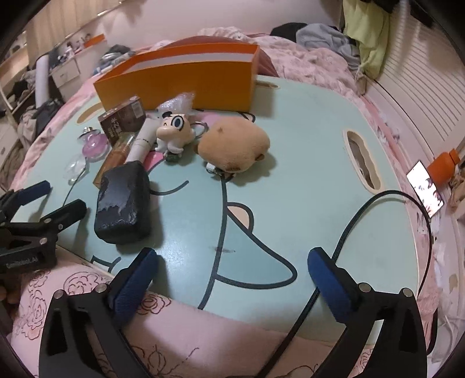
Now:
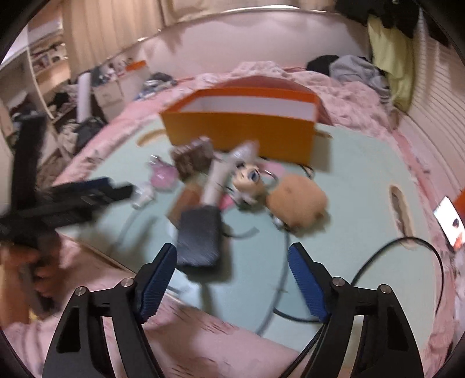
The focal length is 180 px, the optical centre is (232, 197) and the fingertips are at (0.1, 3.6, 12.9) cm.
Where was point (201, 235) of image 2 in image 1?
[119, 194]
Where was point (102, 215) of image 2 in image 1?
[40, 197]
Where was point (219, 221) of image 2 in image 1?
[143, 177]
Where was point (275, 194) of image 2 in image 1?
[205, 137]
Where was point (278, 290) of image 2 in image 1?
[219, 250]
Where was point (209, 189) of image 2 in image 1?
[134, 146]
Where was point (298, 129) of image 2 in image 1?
[235, 73]
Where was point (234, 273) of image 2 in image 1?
[165, 236]
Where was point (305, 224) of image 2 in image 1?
[242, 165]
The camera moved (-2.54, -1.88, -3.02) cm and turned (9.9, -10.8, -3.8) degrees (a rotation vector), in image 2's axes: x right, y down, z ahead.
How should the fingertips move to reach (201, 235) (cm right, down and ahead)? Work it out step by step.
In image 1: (119, 194)
Lens distortion: too large to triangulate
Estimated depth ~ 14.2 cm
Right of the camera ~ -2.6 cm
Down from the camera ~ 3.1 cm
Offset = (right, down, depth) - fingertips = (-2.6, 3.1, 14.2) - (0.1, 3.6, 12.9) = (-2.7, -0.5, 1.3) cm
Between the fingers? maybe
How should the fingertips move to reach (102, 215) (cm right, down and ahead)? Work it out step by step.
In image 1: (40, 197)
Lens distortion: too large to triangulate
Estimated depth ~ 18.6 cm
Right of the camera ~ -16.8 cm
Down from the camera ~ 2.3 cm
Offset = (right, down, depth) - fingertips = (-16.8, 2.3, 18.6) - (0.1, 3.6, 12.9) = (-16.9, -1.3, 5.7) cm
Between the fingers? no
